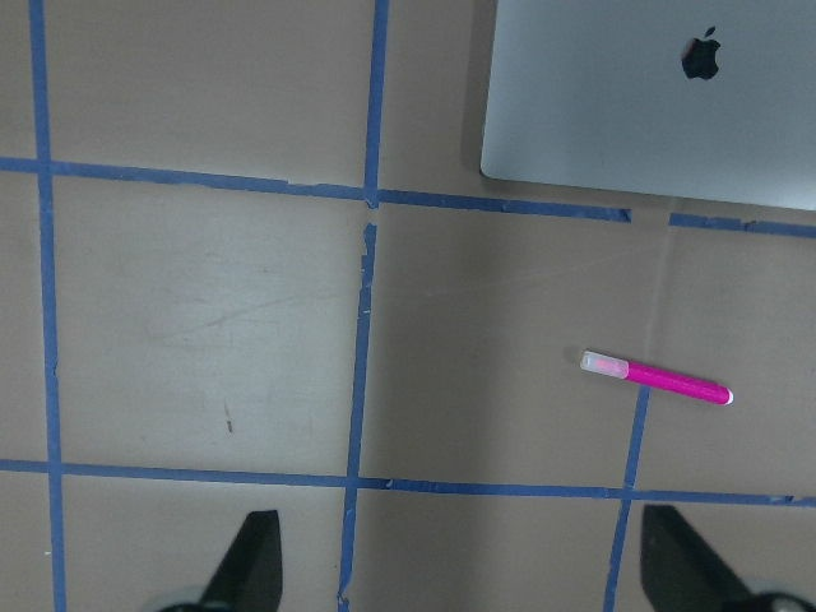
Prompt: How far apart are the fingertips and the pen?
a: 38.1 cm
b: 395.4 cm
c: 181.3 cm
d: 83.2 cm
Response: a: 38.1 cm

